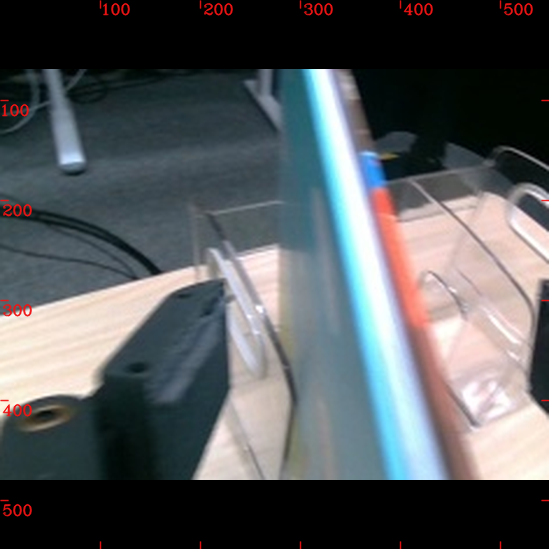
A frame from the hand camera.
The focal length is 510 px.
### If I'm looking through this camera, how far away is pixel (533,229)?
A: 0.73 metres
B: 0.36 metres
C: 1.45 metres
B

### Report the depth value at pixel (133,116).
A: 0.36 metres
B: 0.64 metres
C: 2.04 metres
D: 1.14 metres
C

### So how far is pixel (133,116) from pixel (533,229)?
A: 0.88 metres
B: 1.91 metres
B

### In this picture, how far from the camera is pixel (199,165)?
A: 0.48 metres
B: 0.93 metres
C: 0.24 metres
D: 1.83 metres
D

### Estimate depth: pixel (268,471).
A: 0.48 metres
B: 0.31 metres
B

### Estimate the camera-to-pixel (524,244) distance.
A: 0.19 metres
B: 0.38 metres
B

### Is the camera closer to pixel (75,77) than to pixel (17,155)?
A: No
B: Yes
A

